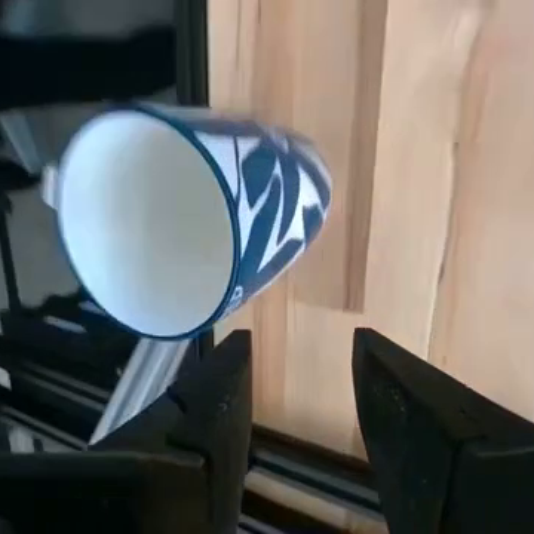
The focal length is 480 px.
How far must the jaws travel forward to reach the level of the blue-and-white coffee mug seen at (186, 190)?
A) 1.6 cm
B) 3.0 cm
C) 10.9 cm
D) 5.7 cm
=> D
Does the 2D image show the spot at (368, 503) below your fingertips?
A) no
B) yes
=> B
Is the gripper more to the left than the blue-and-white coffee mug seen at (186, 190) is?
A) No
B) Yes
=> A
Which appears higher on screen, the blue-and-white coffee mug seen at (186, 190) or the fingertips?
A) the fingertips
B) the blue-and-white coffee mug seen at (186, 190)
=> B
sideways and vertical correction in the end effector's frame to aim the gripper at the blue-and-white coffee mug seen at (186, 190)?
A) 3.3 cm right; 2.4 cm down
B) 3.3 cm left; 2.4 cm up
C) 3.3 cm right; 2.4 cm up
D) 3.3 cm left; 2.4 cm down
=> B
